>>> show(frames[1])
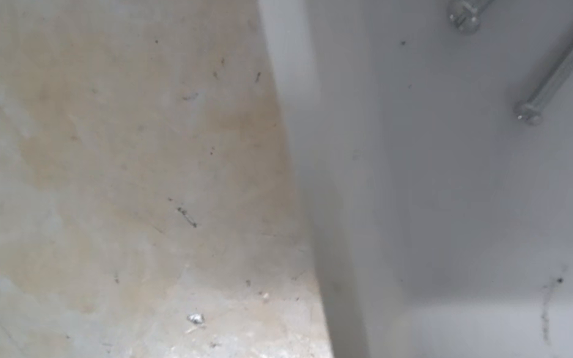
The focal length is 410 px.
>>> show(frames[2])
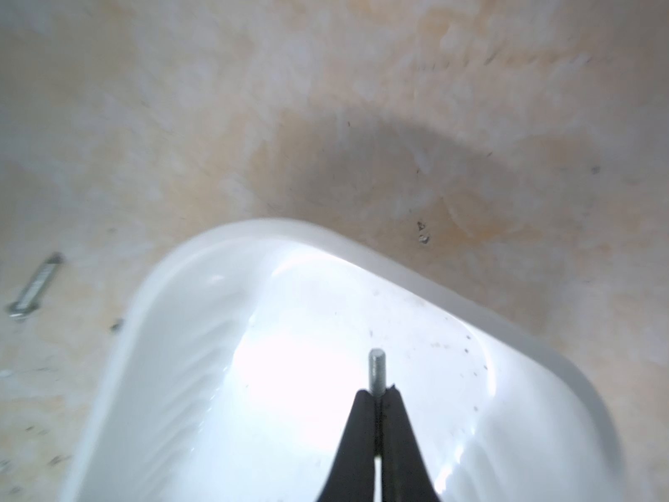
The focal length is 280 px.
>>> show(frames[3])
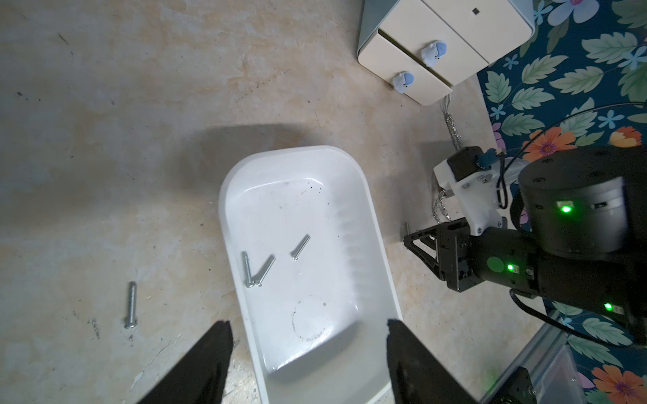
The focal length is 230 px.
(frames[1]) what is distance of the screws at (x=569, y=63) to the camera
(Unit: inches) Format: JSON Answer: {"estimate_in": 4.2}
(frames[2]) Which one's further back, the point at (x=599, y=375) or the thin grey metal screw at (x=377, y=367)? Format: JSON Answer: {"estimate": "point at (x=599, y=375)"}
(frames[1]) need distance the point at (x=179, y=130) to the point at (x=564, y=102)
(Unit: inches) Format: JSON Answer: {"estimate_in": 4.1}
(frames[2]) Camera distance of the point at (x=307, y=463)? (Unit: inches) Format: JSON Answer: {"estimate_in": 6.3}
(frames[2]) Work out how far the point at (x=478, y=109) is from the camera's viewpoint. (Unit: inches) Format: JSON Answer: {"estimate_in": 5.2}
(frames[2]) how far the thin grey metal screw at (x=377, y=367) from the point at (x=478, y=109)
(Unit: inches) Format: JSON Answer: {"estimate_in": 4.8}
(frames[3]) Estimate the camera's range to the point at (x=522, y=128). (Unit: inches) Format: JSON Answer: {"estimate_in": 20.8}
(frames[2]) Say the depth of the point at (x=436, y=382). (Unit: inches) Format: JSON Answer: {"estimate_in": 5.8}
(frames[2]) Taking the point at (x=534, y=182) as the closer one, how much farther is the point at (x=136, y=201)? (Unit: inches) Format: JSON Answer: {"estimate_in": 1.1}
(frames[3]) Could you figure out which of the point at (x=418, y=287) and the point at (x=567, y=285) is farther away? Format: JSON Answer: {"estimate": "point at (x=418, y=287)"}
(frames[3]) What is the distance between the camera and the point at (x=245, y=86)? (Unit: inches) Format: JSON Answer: {"estimate_in": 11.1}
